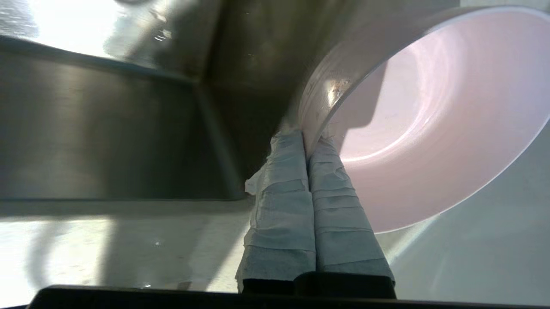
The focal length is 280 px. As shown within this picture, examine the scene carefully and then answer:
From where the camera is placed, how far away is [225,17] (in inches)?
12.68

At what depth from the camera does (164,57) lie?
35.6 centimetres

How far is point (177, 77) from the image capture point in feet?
1.184

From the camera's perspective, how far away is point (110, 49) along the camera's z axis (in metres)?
0.321

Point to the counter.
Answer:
(472, 257)

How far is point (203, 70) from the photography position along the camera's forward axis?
361mm

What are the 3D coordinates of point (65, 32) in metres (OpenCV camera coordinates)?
(-0.227, -0.133, 0.295)

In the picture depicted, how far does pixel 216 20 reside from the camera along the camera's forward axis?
0.332 meters

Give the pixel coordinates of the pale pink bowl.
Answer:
(434,125)

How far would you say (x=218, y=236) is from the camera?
24.6 centimetres

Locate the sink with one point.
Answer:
(108,129)

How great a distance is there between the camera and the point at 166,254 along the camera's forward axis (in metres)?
0.234
